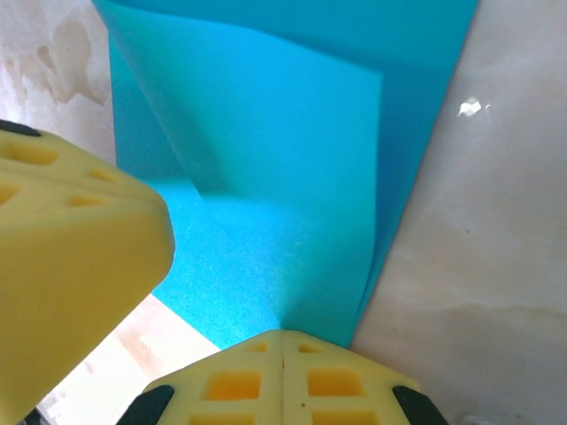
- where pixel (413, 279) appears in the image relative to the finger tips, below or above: above
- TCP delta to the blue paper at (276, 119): 0 cm to the left; 6 cm up; 1 cm forward
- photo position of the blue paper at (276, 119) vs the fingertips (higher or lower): higher
